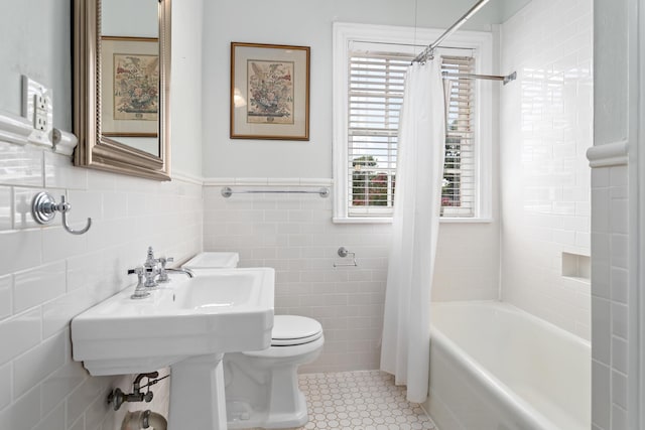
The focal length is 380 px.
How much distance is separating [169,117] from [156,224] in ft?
1.55

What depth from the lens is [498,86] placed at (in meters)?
2.70

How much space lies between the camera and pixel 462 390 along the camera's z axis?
1.72 meters

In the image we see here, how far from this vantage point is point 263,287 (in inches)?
49.5

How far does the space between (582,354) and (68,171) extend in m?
2.30

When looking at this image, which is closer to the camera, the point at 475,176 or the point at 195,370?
the point at 195,370

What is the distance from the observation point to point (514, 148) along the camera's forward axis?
255 cm

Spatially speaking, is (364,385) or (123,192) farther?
(364,385)

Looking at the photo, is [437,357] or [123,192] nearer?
[123,192]

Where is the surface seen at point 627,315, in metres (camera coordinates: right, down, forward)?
(0.70, 0.23, 0.88)

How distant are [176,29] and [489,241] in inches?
92.0

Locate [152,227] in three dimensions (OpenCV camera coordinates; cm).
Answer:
(-68, 5, 152)

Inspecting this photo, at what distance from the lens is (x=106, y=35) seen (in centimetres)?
107

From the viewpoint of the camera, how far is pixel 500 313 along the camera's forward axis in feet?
8.22

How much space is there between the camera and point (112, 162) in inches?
42.4

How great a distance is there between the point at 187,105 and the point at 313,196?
947mm

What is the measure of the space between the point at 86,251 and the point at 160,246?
63 cm

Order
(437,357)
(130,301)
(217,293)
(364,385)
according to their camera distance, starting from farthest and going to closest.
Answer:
(364,385) > (437,357) > (217,293) > (130,301)

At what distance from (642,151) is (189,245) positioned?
195 cm

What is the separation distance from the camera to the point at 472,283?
2691mm

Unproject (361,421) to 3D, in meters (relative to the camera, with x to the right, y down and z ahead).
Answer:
(0.20, 1.08, 2.00)

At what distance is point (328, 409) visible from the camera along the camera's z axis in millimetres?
2115

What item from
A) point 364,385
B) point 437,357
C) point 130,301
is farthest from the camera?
point 364,385
